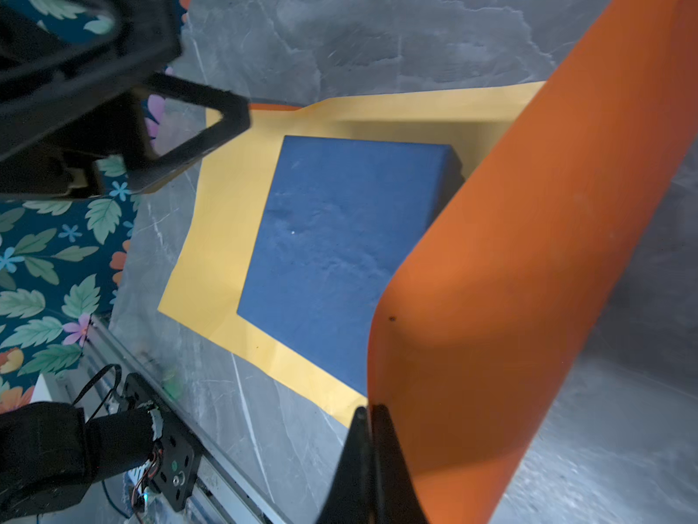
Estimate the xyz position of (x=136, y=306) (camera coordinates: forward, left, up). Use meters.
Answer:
(0.499, 0.340, -0.066)

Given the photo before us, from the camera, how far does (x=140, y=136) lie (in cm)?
17.0

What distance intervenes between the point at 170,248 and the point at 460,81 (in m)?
0.44

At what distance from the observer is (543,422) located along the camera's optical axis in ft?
0.54

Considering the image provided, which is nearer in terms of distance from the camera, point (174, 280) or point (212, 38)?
point (174, 280)

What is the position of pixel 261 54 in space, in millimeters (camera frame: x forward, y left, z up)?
(385, 114, 256)

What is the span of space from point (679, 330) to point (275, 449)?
0.31m

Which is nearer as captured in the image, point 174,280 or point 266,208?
point 266,208

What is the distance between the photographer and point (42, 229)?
0.53 metres

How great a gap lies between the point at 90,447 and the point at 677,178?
540 millimetres

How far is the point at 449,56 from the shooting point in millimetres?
228

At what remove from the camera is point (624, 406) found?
0.15m

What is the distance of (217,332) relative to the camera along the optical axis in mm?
359

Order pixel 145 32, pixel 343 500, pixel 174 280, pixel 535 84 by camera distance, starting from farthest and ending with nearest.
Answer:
pixel 174 280 → pixel 535 84 → pixel 145 32 → pixel 343 500

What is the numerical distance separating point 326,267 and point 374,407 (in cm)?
10.4

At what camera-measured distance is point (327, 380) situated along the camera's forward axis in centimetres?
26.0

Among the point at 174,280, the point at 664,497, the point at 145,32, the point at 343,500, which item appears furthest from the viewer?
the point at 174,280

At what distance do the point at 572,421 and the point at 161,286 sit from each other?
1.674 feet

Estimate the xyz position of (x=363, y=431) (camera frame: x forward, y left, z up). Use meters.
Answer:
(0.076, -0.004, -0.040)

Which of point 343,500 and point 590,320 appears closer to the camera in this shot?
point 343,500

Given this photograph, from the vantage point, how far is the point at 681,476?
133 mm

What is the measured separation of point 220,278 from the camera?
0.37 meters

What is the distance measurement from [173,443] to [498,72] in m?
0.49
